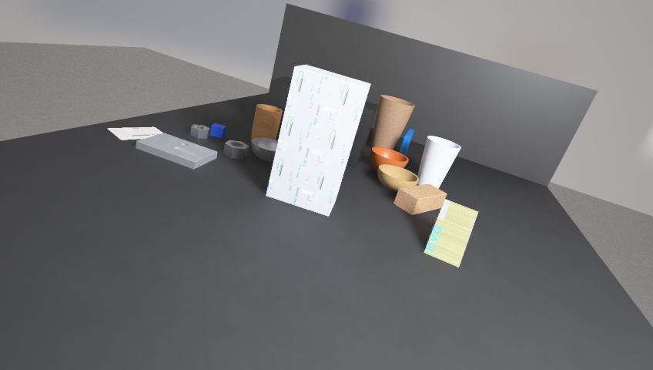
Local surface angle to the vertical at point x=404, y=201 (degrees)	0
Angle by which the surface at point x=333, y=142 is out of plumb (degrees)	0
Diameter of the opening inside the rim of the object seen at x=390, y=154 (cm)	7.7
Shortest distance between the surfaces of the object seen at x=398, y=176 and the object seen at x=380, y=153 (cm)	0.7
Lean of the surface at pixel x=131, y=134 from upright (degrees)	90
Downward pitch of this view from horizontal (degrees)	22
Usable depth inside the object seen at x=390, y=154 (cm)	3.9
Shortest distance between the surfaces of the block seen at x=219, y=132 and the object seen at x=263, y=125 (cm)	5.2
